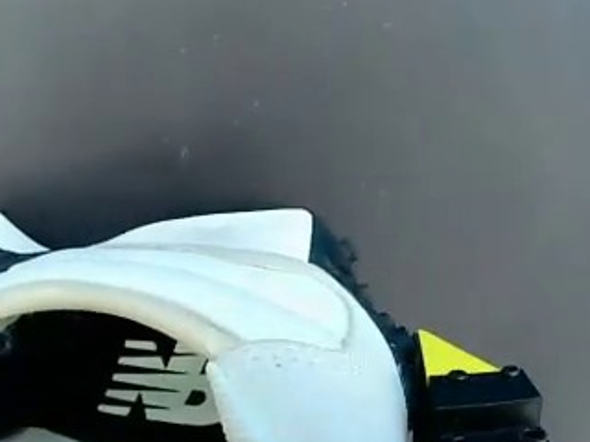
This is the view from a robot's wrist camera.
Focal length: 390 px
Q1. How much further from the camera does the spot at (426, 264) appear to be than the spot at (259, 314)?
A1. Roughly 105 mm.

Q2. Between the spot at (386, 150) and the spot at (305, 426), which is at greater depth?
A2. The spot at (386, 150).

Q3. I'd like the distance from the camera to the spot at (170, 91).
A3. Roughly 181 mm.

